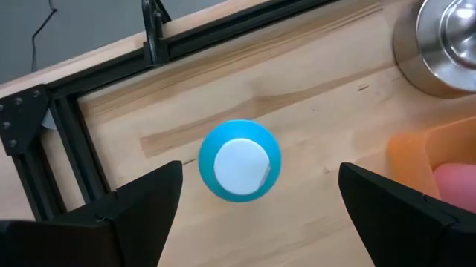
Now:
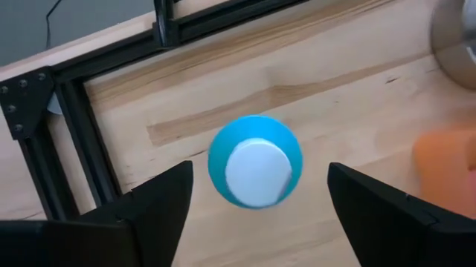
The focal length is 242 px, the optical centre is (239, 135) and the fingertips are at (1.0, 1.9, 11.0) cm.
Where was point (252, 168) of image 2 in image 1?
[237, 162]
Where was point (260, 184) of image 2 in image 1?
[244, 175]
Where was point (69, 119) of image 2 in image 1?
[63, 133]
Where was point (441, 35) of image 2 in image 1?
[401, 48]
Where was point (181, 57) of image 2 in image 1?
[170, 73]
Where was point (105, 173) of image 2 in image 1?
[99, 184]
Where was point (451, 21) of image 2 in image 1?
[409, 37]
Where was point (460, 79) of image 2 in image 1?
[421, 86]
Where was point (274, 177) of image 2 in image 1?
[255, 169]
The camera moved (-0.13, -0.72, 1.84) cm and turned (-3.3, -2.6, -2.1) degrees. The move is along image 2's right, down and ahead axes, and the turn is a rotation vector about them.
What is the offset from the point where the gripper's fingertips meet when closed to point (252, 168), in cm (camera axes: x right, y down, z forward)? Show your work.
Match in image 1: (237, 162)
Lens distortion: small
With the camera's turn undone = (237, 162) rotated by (3.3, 2.6, 2.1) degrees = (247, 148)
Parallax in y = 148 − 168 = -20 px
Pixels from centre = 148 − 135 = 13 px
Depth = (focal length × move down − pixels from centre × move ahead) ÷ parallax = (242 × (-0.72) − 13 × 1.84) ÷ (-20) = (-174.24 − 23.92) ÷ (-20) = -198.16 ÷ (-20) = 9.9 cm
Right of the camera = (x − centre x) × depth ÷ focal length = (252 − 239) × 9.9 ÷ 242 = 0.5 cm
Down from the camera = (y − centre y) × depth ÷ focal length = (168 − 135) × 9.9 ÷ 242 = 1.3 cm
From the fingertips = (right, down, depth) − fingertips = (0.5, 1.3, 9.9) − (1.0, 1.9, 11.0) = (-0.5, -0.6, -1.1) cm
Between the fingers? yes
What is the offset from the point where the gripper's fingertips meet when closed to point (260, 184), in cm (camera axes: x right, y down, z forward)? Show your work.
Match in image 1: (244, 175)
Lens distortion: small
With the camera's turn undone = (244, 175) rotated by (3.3, 2.6, 2.1) degrees = (254, 161)
Parallax in y = 161 − 184 = -23 px
Pixels from centre = 161 − 135 = 26 px
Depth = (focal length × move down − pixels from centre × move ahead) ÷ parallax = (242 × (-0.72) − 26 × 1.84) ÷ (-23) = (-174.24 − 47.84) ÷ (-23) = -222.08 ÷ (-23) = 9.7 cm
Right of the camera = (x − centre x) × depth ÷ focal length = (260 − 239) × 9.7 ÷ 242 = 0.8 cm
Down from the camera = (y − centre y) × depth ÷ focal length = (184 − 135) × 9.7 ÷ 242 = 2.0 cm
From the fingertips = (right, down, depth) − fingertips = (0.8, 2.0, 9.7) − (1.0, 1.9, 11.0) = (-0.2, 0.1, -1.3) cm
Between the fingers? yes
